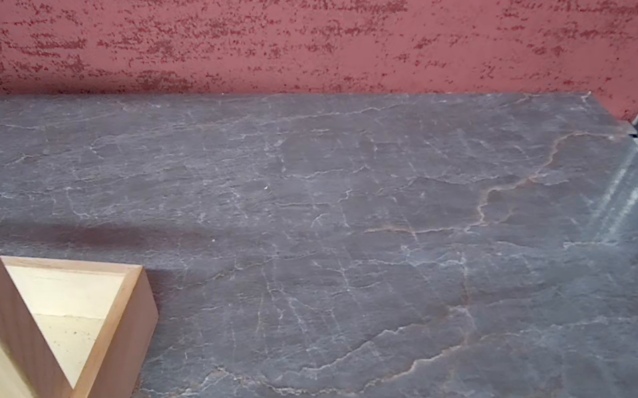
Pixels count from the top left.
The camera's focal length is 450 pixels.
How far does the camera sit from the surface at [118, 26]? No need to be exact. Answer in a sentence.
It's roughly 417mm from the lens.
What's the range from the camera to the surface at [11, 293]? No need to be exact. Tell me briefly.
Estimated at 128mm.
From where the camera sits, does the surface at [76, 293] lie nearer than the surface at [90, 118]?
yes
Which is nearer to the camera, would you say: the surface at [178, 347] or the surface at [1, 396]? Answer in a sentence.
That's the surface at [1, 396].
